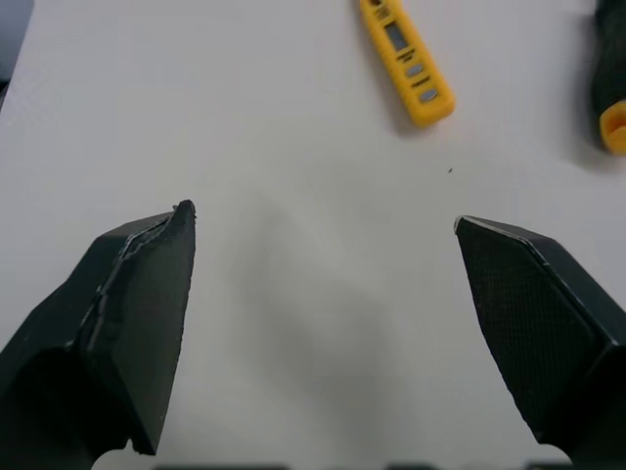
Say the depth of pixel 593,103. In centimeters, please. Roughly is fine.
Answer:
Looks like 16 cm.
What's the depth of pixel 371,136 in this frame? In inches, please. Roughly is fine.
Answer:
I'd say 6 in.
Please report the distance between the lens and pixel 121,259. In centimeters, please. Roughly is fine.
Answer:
That's 6 cm.
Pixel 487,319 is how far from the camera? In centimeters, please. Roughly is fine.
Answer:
Looks like 9 cm.
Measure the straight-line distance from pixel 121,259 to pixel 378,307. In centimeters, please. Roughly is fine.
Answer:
Estimated: 8 cm.
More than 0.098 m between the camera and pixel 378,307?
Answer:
yes
